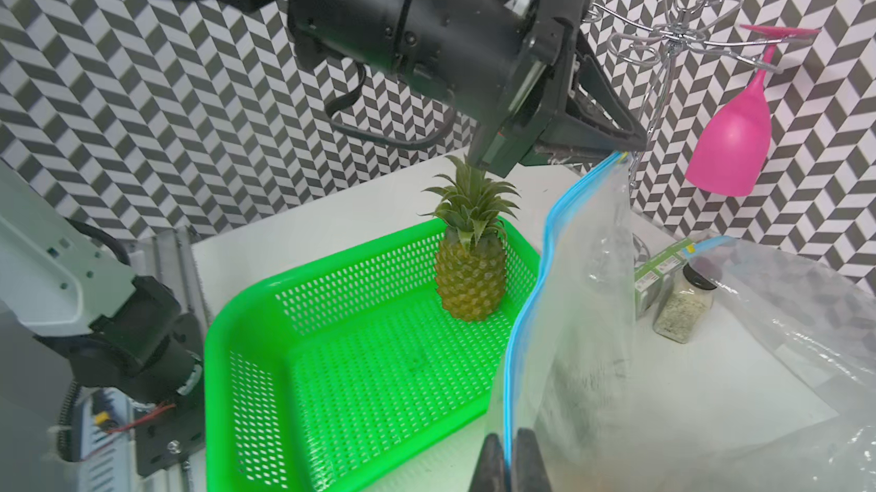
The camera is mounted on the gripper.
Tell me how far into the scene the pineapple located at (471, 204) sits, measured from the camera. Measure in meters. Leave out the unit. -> 0.398
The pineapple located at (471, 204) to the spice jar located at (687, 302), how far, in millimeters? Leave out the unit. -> 289
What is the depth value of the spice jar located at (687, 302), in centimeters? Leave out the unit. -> 43.5
